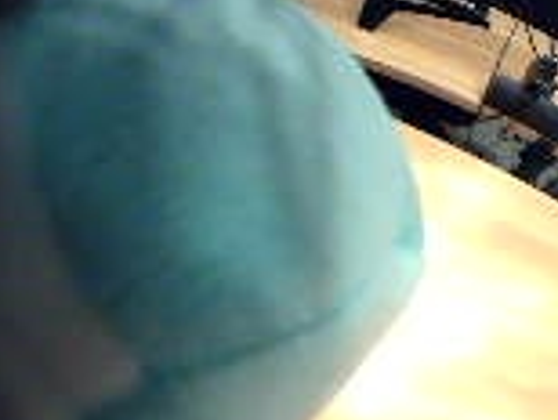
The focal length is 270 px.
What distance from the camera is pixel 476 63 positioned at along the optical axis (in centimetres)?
40.6

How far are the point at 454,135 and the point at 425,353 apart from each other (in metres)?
1.161

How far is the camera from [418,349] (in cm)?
31.3

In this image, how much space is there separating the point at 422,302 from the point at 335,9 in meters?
0.639

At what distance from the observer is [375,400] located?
0.307 meters

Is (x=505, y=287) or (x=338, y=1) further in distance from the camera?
(x=338, y=1)

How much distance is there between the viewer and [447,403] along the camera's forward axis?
0.893ft

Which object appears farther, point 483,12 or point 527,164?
point 527,164

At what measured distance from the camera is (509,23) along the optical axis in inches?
17.64

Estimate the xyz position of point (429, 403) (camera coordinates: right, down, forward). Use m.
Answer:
(0.175, 0.271, 0.281)

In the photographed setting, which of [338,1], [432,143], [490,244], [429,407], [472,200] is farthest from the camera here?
[338,1]

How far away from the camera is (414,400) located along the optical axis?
0.289 metres

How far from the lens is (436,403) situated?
27.8 centimetres

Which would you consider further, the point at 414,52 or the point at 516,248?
the point at 414,52

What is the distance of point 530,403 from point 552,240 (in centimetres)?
28.8

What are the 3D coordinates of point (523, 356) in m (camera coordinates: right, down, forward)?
(0.334, 0.232, 0.254)

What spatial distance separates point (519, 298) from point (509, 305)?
0.024 metres

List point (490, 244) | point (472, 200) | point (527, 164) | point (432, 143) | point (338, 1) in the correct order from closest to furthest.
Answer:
point (490, 244)
point (472, 200)
point (432, 143)
point (338, 1)
point (527, 164)

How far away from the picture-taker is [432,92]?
41.6 centimetres

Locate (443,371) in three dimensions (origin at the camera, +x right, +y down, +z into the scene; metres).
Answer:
(0.203, 0.230, 0.290)

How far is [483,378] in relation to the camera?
0.874 feet

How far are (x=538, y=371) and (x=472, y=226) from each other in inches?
10.44

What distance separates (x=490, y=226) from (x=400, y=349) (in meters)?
0.247
